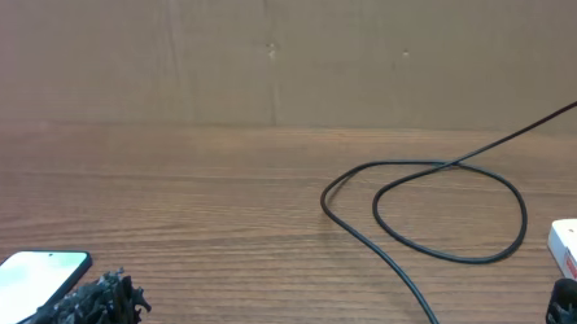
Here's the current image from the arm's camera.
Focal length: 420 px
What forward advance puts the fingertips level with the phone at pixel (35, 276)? 199 millimeters.
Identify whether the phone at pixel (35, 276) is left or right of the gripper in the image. Left.
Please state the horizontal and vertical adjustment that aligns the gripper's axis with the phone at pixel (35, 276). Left 262 millimeters; down 176 millimeters.
